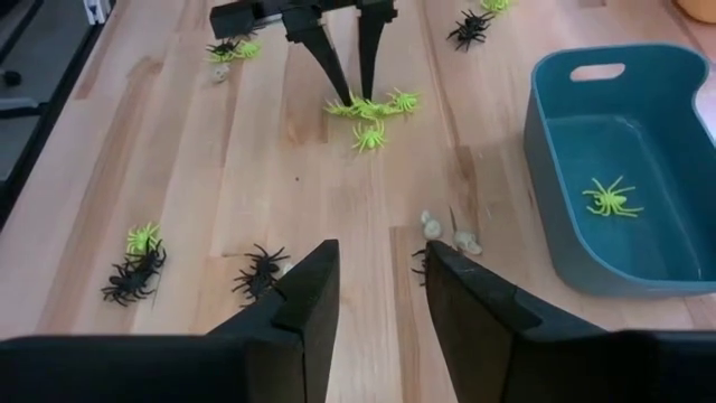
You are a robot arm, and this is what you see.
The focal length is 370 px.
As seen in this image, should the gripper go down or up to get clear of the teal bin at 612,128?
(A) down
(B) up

A

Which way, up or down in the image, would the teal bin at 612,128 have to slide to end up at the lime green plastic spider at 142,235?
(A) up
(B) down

B

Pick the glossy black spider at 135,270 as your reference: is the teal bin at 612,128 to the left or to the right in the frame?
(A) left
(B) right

B

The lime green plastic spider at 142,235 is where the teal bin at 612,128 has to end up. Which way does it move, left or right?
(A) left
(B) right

A

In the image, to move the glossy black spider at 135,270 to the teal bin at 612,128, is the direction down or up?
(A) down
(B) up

B

